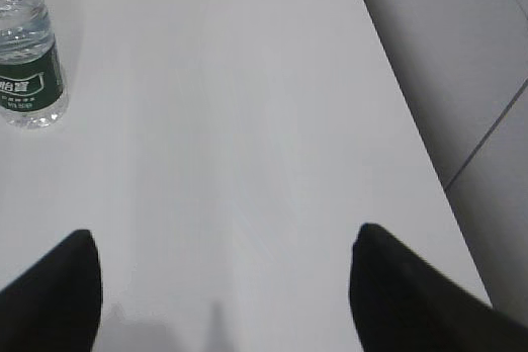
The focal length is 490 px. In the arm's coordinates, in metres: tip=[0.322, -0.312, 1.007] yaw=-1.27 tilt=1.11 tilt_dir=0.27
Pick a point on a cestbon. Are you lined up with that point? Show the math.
Cestbon: pixel (13, 50)
Spot straight below the gripper: below the picture
Offset right in the picture ≈ -0.142 m
Offset up in the picture ≈ 0.233 m
Picture right, in the arm's axes = (cos(yaw), sin(yaw)) = (cos(-1.27), sin(-1.27)) = (0.296, -0.955)
Picture up, in the arm's axes = (-sin(yaw), cos(yaw)) = (0.955, 0.296)
Move = offset right × picture right + offset up × picture up = -0.142 × (0.296, -0.955) + 0.233 × (0.955, 0.296) = (0.180, 0.205) m
New position = tip + move = (0.322, -0.312) + (0.180, 0.205) = (0.502, -0.107) m
Length of the move = √(0.180² + 0.205²) = 0.273 m
Lined up (within 0.02 m)? 0.273 ≥ 0.02, so no
